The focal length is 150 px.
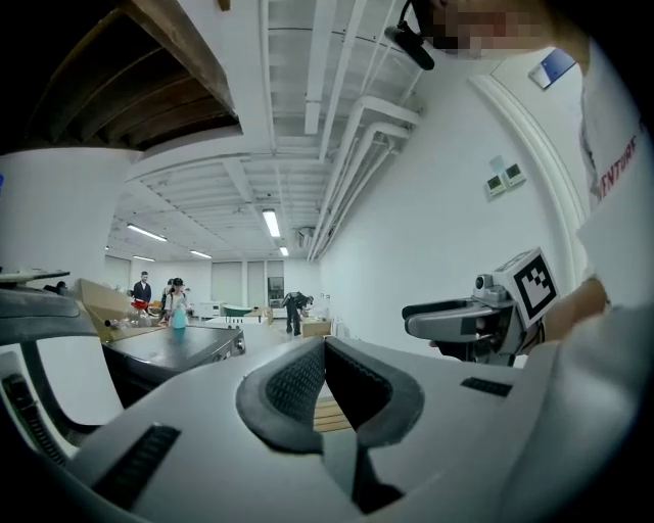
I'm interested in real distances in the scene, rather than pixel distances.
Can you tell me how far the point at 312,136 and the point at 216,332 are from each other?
1682mm

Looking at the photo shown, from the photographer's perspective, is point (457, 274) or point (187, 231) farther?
point (187, 231)

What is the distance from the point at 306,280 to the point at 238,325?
7.495 ft

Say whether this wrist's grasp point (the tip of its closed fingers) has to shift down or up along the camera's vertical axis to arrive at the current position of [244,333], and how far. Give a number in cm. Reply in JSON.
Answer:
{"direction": "down", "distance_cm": 163.9}

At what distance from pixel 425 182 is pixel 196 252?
553.6 cm

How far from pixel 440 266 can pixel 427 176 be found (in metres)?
0.646

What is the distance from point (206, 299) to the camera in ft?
13.706

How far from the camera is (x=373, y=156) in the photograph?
1.400 m

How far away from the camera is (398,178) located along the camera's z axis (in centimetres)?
125.8

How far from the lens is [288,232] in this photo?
3863 millimetres

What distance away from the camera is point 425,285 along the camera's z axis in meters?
1.009

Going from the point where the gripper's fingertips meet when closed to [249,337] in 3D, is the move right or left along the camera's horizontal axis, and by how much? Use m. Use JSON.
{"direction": "left", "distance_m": 1.720}

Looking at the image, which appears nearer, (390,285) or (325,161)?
(390,285)

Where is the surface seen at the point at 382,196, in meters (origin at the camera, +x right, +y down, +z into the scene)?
(0.644, -0.706, 1.562)

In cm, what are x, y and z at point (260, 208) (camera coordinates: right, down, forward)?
(-114.5, -93.0, 256.8)

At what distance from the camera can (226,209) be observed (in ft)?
8.599

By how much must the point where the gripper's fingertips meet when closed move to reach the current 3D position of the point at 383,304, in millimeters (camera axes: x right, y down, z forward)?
(641, 429, 1471)

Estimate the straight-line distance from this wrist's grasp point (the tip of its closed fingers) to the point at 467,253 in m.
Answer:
0.968

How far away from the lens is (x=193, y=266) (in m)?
4.193

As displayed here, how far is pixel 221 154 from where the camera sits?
1.175 m

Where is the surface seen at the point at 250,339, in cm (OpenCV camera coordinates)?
(-168.8, 182.7, 313.6)

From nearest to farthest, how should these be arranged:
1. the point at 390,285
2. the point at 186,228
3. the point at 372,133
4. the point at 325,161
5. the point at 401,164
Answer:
the point at 372,133
the point at 401,164
the point at 390,285
the point at 325,161
the point at 186,228

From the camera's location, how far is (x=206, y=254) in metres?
4.160

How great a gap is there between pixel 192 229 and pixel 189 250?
1.312 m

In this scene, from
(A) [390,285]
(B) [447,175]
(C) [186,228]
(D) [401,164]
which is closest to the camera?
(B) [447,175]

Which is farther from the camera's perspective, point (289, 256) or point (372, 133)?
point (289, 256)

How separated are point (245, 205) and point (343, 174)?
5.314 feet
